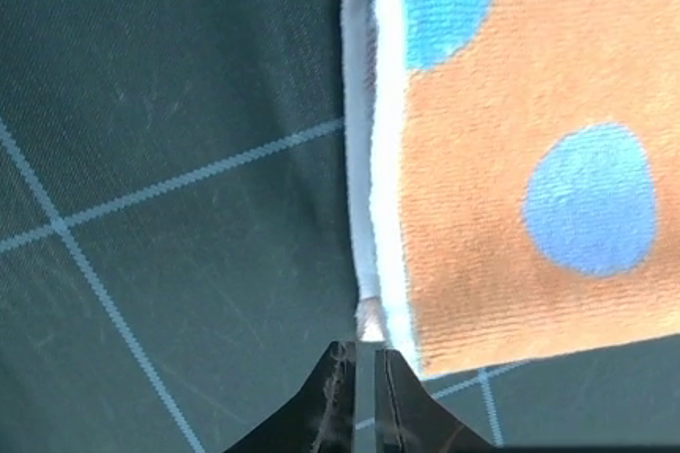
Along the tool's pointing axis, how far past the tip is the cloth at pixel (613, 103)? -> Approximately 5.8 cm.
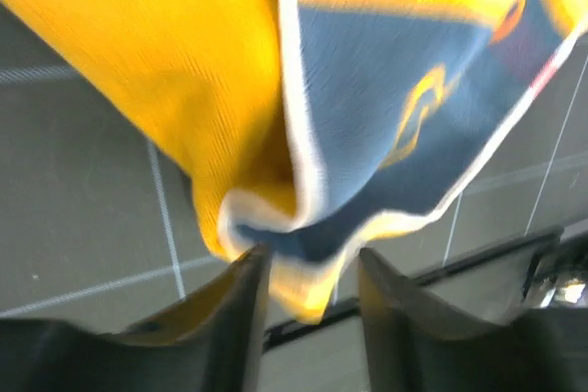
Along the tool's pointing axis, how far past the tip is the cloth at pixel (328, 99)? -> Approximately 7.4 cm.
